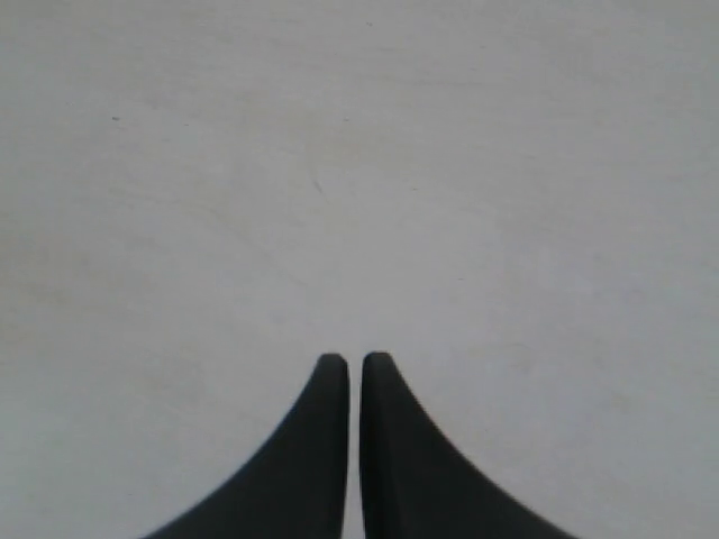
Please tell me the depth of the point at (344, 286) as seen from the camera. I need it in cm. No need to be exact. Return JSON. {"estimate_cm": 25}
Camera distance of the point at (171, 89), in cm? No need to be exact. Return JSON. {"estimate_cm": 25}
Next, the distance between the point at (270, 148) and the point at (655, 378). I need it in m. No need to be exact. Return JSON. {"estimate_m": 0.19}
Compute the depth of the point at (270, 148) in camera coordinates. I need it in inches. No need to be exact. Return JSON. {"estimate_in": 10}
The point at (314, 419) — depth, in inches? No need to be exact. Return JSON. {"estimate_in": 3}
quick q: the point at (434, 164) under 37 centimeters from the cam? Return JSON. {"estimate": true}
